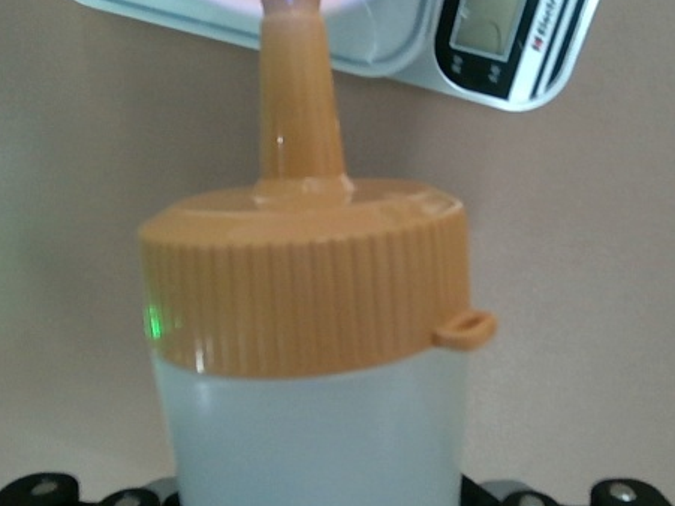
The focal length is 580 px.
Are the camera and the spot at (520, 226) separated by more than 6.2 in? Yes.
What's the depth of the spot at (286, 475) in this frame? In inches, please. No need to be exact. Around 5 in.
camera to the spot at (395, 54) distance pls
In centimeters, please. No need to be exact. I'd estimate 20 cm.
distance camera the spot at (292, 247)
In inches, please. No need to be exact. 3 in from the camera.
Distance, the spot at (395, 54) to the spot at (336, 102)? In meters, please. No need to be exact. ~0.05 m
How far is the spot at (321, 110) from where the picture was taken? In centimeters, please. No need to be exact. Approximately 25 cm.
